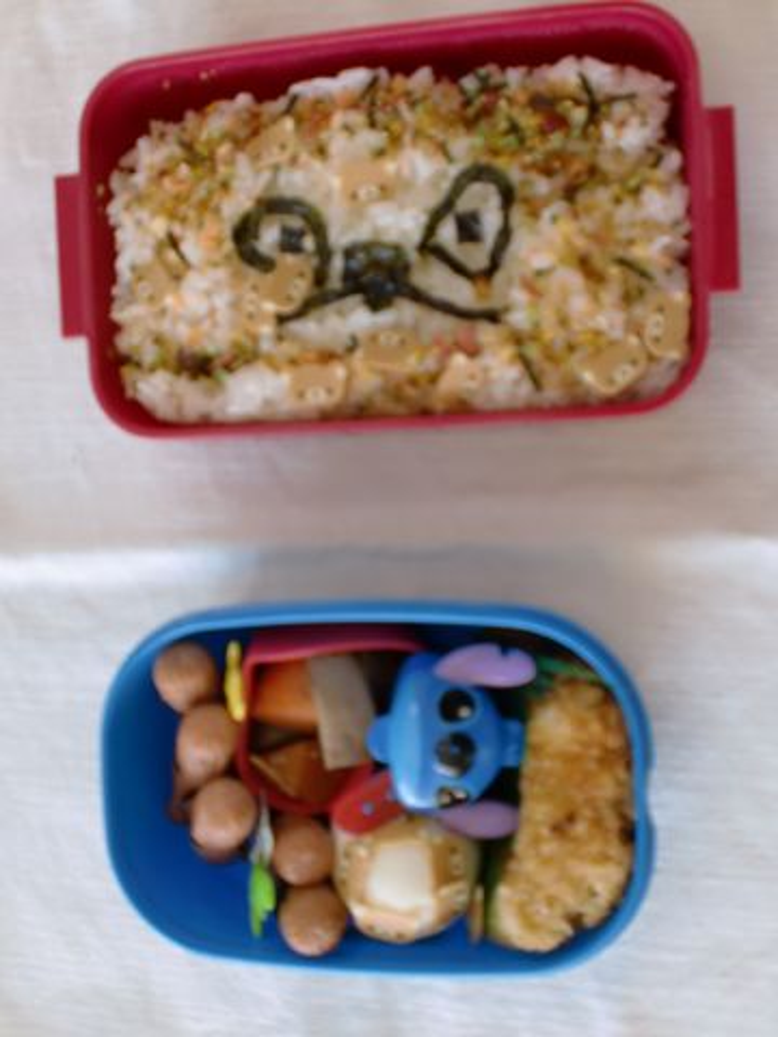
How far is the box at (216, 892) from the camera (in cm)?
31.6
